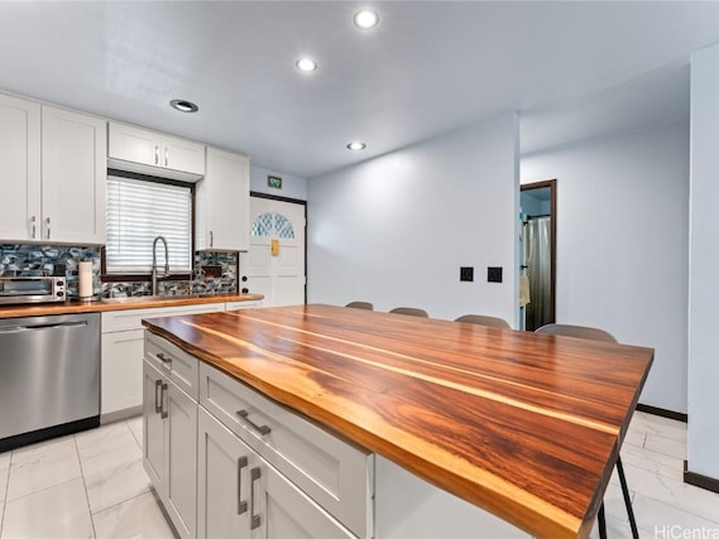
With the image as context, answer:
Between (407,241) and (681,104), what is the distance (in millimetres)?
2332

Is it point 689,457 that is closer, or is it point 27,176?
point 689,457

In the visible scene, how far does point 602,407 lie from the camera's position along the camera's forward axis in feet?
2.40

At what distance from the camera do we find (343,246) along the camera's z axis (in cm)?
423

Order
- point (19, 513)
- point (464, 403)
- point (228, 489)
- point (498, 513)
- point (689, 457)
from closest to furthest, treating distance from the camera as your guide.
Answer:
point (498, 513)
point (464, 403)
point (228, 489)
point (19, 513)
point (689, 457)

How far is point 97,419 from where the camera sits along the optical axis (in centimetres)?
253

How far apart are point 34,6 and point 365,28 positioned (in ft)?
5.20

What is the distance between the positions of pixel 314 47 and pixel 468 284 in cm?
217

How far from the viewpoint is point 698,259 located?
2.00 metres

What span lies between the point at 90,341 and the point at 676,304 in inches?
180

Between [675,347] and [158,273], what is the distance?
4666 millimetres

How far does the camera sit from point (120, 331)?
102 inches

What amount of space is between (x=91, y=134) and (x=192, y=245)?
1277mm

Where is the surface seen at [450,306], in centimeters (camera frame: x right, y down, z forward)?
(84, 34, 318)

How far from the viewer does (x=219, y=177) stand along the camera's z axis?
3.46 m

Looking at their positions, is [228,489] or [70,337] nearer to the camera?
[228,489]

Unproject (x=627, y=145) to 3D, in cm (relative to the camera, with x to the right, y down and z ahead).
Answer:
(241, -111, 312)

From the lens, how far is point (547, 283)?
4.33 metres

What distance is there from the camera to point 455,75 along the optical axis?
2211mm

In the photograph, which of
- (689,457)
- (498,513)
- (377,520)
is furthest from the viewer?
(689,457)

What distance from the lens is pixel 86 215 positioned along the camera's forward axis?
268cm

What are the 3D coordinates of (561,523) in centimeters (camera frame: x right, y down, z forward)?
(23, 29, 39)

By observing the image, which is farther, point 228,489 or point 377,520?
point 228,489
